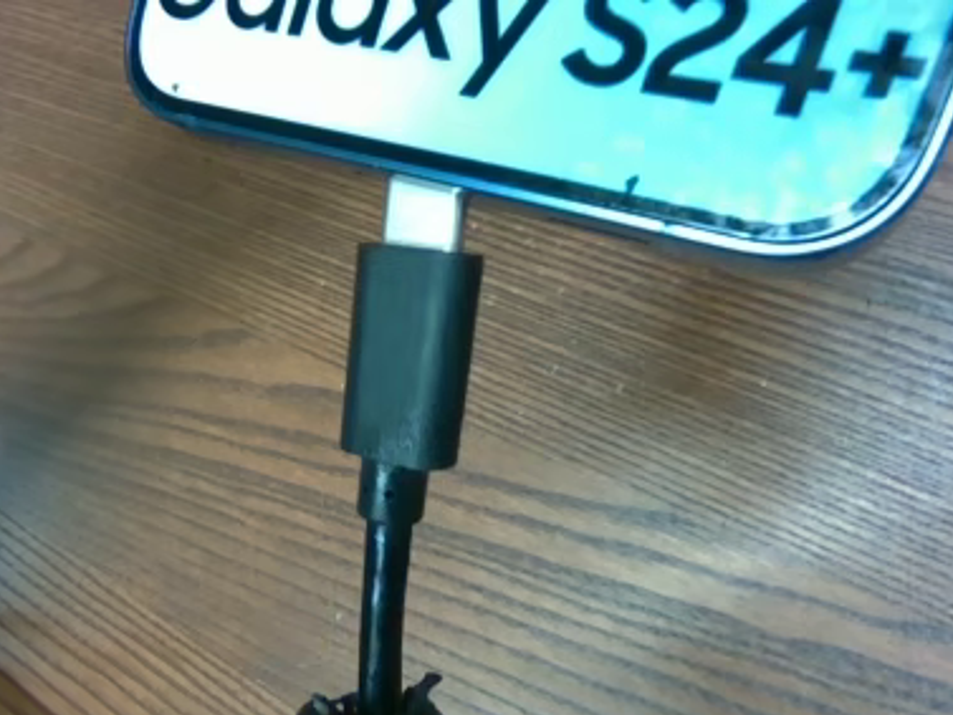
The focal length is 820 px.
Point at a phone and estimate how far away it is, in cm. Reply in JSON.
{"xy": [731, 125], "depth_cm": 6.0}
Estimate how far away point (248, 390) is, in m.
0.328
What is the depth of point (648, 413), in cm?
26.0
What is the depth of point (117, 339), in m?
0.362
